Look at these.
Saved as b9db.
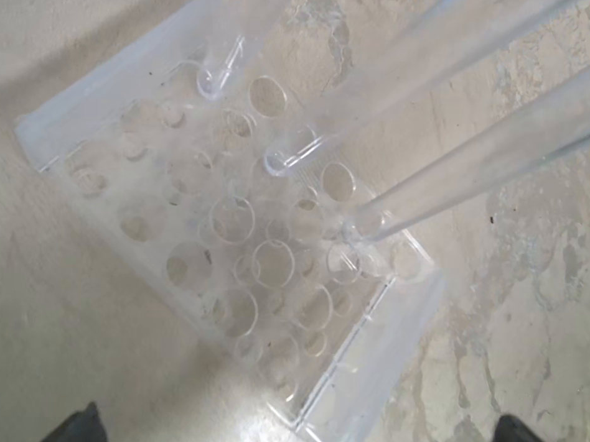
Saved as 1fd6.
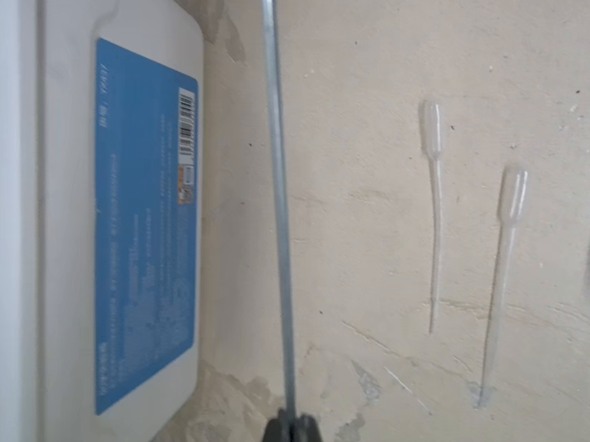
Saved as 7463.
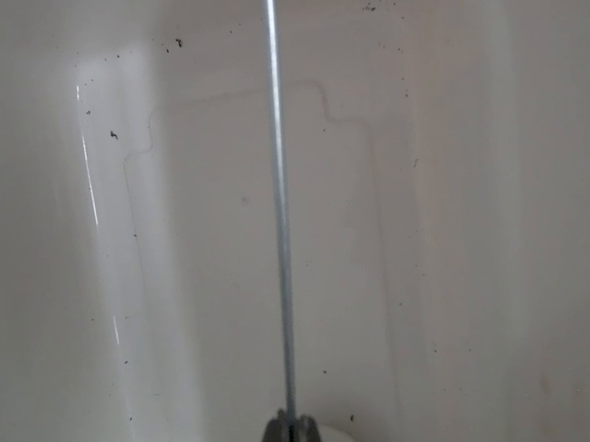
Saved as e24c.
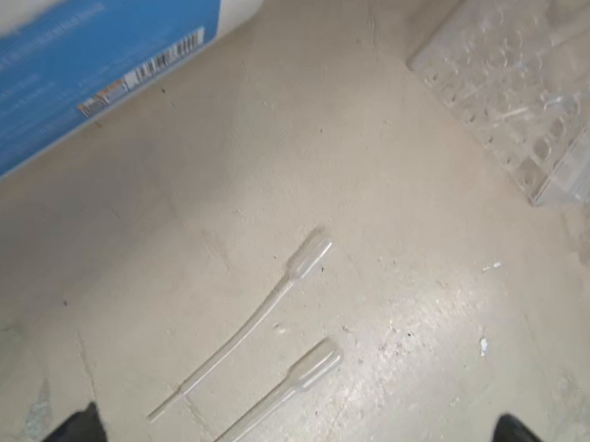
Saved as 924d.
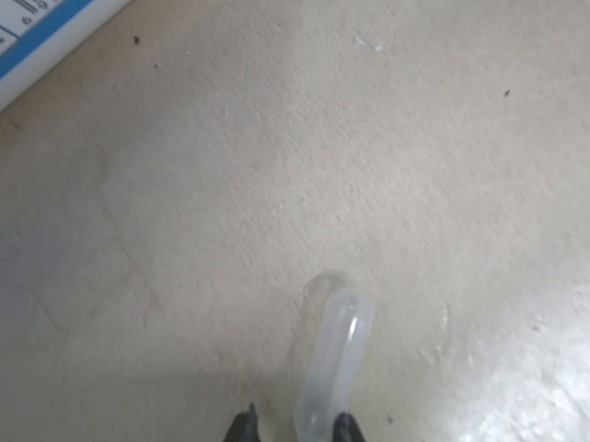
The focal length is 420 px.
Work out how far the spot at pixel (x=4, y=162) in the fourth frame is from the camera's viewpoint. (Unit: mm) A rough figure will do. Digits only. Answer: 198
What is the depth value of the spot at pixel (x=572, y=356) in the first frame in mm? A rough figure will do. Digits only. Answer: 240
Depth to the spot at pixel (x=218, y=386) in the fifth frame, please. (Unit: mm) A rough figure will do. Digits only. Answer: 109
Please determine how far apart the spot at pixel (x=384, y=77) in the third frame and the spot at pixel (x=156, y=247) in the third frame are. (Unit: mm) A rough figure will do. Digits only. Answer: 149
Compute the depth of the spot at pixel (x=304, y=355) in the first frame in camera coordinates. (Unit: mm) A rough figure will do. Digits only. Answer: 172
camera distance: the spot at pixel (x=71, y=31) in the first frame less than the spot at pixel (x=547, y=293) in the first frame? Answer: Yes.
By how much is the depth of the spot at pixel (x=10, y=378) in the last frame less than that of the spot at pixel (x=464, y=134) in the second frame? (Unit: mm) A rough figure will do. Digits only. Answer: 144
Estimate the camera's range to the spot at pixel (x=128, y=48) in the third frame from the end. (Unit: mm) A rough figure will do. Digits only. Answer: 219
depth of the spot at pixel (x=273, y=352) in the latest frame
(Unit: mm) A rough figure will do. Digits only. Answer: 107
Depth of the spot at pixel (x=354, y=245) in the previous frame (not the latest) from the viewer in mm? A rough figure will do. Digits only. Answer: 265
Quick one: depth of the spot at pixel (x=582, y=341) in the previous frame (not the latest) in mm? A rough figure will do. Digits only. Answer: 298
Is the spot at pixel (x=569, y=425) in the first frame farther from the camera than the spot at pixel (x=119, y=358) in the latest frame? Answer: Yes.
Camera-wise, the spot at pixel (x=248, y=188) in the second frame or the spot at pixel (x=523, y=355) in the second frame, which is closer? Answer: spot at pixel (x=523, y=355) in the second frame
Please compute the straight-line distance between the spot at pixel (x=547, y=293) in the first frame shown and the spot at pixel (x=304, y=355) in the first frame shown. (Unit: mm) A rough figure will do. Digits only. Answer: 156
